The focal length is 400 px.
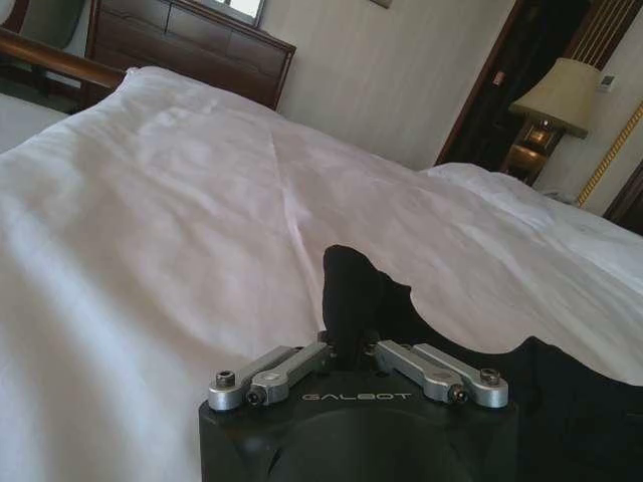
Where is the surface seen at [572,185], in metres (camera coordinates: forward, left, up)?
(2.215, -1.395, 0.344)

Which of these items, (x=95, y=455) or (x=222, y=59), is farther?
(x=222, y=59)

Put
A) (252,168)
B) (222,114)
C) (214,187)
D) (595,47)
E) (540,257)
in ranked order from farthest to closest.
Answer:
1. (595,47)
2. (222,114)
3. (540,257)
4. (252,168)
5. (214,187)

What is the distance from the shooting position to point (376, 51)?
120.25 inches

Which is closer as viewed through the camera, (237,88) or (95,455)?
(95,455)

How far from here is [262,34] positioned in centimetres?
242.3

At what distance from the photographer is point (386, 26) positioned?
9.802 feet

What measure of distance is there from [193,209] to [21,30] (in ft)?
7.78

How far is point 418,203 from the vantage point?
802 millimetres

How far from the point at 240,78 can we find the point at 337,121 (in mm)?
974

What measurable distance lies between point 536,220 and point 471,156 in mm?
2493

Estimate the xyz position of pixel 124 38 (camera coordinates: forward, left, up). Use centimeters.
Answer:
(227.9, 116.2, 120.7)

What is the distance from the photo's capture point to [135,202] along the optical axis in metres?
0.37

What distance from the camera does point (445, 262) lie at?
0.54 m

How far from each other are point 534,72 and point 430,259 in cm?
328.3

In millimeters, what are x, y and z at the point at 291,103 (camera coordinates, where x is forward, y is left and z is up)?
(3105, 254, 1119)

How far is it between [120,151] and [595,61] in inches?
106.57

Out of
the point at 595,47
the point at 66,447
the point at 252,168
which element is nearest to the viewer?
the point at 66,447

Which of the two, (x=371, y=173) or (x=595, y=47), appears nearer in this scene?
(x=371, y=173)

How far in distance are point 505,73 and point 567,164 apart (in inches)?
49.70

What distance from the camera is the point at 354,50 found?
301.8 cm

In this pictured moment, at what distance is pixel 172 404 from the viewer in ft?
0.63

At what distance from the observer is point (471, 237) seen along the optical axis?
2.378 ft
